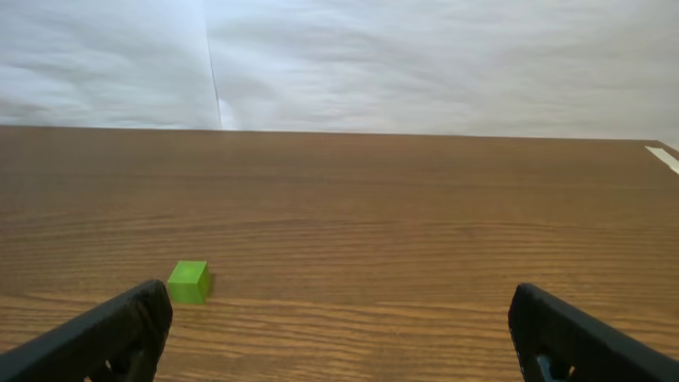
| the thin white strip at pixel (x=662, y=157) to the surface at (x=424, y=318) straight line | 22.6 in |
| deeper object, the surface at (x=286, y=30) vs the surface at (x=582, y=301) | The surface at (x=286, y=30) |
| real distance the surface at (x=194, y=278) to the surface at (x=223, y=236) | 3.6 in |
| the surface at (x=223, y=236) range from camera | 15.5 in |
| viewer distance to the thin white strip at pixel (x=662, y=157) | 22.9 in |
| the surface at (x=532, y=345) depth (from camera) | 3.5 in |
| the surface at (x=582, y=301) / the surface at (x=188, y=125) distance | 25.4 in |
| distance from camera to the surface at (x=188, y=125) | 25.5 in |
